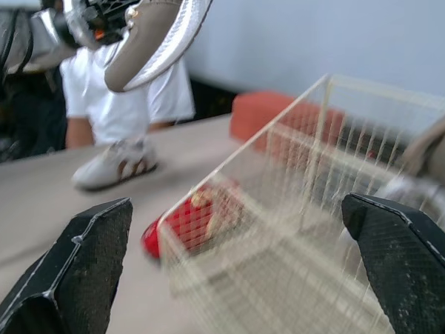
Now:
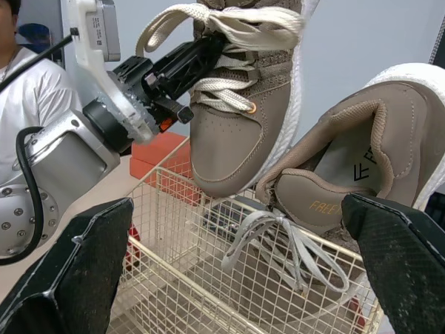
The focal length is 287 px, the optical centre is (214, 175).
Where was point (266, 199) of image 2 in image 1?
[417, 166]
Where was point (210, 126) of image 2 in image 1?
moved
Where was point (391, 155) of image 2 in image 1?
out of view
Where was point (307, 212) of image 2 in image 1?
out of view
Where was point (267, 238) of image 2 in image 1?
hidden
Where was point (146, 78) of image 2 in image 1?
moved
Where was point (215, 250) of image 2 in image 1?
[320, 219]
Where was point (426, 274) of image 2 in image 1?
on the gripper
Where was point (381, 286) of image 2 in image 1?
on the gripper
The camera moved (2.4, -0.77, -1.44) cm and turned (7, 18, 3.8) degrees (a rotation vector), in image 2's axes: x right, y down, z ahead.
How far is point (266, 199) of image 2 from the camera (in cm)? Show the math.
Same point in image 1: (417, 166)
Lens distortion: too large to triangulate
Depth ≈ 20.5 cm
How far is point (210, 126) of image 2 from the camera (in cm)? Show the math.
Same point in image 1: it moved, so can't triangulate
Depth ≈ 23.2 cm
